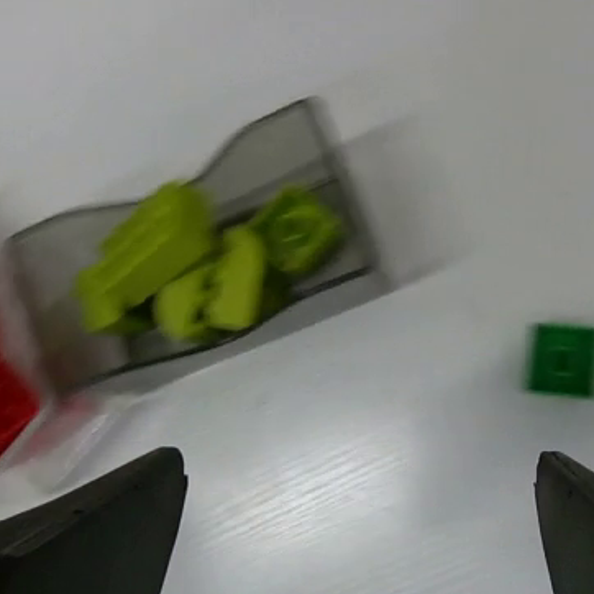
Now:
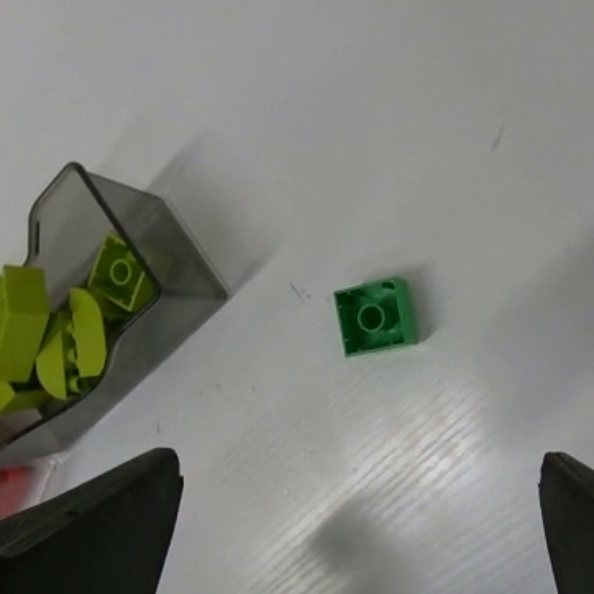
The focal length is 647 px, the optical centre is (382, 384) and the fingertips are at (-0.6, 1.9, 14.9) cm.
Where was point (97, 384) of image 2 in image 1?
[234, 339]
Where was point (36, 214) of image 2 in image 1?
[238, 138]
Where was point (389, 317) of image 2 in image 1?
[576, 366]
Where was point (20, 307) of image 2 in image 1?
[185, 233]
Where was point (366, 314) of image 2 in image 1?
[555, 355]
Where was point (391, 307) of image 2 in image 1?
[582, 357]
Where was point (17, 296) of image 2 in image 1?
[187, 220]
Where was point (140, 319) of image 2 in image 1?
[327, 289]
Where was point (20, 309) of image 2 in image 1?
[184, 235]
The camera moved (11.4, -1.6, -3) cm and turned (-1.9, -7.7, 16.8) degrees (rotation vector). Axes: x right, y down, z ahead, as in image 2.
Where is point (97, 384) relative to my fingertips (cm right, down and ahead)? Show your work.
Match in image 1: (234, 339)
Lens distortion: small
Corrected for the turn = (234, 339) rotated by (1.9, 7.7, -16.8) degrees = (312, 350)
Disparity in x = 312 − 97 = 215 px
Pixels from centre = 312 − 382 = -70 px
Depth = (focal length × move right − pixels from centre × move ahead) ÷ disparity = (647 × 11.4 − (-70) × (-3)) ÷ 215 = (7375.8 − 210) ÷ 215 = 7165.8 ÷ 215 = 33.3 cm
Right of the camera = (x − centre x) × depth ÷ focal length = (97 − 382) × 33.3 ÷ 647 = -14.7 cm
Down from the camera = (y − centre y) × depth ÷ focal length = (384 − 384) × 33.3 ÷ 647 = 0.0 cm
Offset = (right, down, depth) − fingertips = (-14.7, 0.0, 33.3) − (-0.6, 1.9, 14.9) = (-14.1, -1.9, 18.4) cm
Is that point where the fingertips would close? no
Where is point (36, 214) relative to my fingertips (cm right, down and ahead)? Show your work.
Match in image 1: (238, 138)
Lens distortion: small
Corrected for the turn = (238, 138) rotated by (1.9, 7.7, -16.8) degrees = (258, 160)
Disparity in x = 258 − 36 = 222 px
Pixels from centre = 258 − 382 = -124 px
Depth = (focal length × move right − pixels from centre × move ahead) ÷ disparity = (647 × 11.4 − (-124) × (-3)) ÷ 222 = (7375.8 − 372) ÷ 222 = 7003.8 ÷ 222 = 31.5 cm
Right of the camera ≈ -17.0 cm
Down from the camera ≈ -8.4 cm
Offset = (right, down, depth) − fingertips = (-17.0, -8.4, 31.5) − (-0.6, 1.9, 14.9) = (-16.4, -10.3, 16.6) cm
Is that point where the fingertips would close? no
